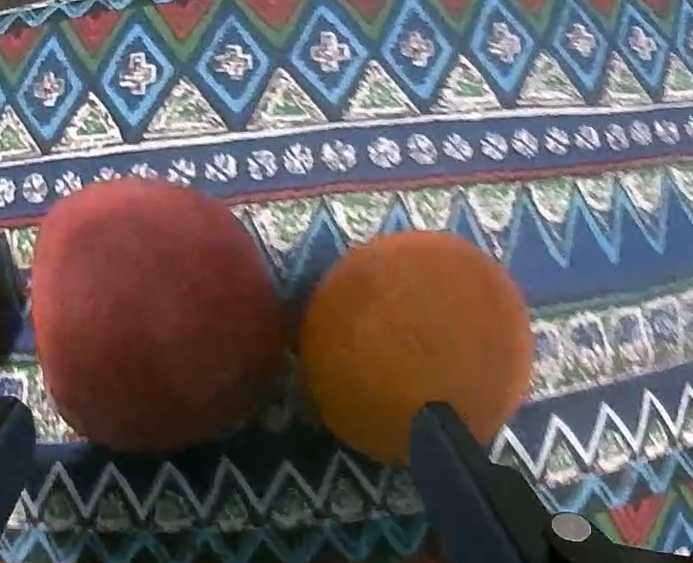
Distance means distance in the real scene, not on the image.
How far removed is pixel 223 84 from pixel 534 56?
0.419ft

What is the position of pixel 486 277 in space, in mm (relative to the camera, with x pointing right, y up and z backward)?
(36, 1, -145)

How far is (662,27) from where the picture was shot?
8.86 inches

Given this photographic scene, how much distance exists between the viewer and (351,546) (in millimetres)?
167

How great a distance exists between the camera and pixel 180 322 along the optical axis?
124 millimetres

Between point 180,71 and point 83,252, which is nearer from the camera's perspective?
point 83,252

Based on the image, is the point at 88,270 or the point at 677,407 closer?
the point at 88,270

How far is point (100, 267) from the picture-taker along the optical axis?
0.120 meters

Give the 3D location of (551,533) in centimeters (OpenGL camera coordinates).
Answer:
(3.3, -3.8, -8.0)

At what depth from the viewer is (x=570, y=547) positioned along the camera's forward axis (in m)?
0.077

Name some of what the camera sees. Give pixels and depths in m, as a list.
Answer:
- red apple (156,312): 0.122 m

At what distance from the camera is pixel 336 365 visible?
0.468 ft

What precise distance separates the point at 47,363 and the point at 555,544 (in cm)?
11.6

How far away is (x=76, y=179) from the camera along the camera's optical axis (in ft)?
0.642

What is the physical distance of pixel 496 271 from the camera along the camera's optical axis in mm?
148

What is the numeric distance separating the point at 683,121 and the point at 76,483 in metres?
0.280

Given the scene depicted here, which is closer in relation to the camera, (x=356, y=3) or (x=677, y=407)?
(x=677, y=407)

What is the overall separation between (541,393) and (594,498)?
42 millimetres
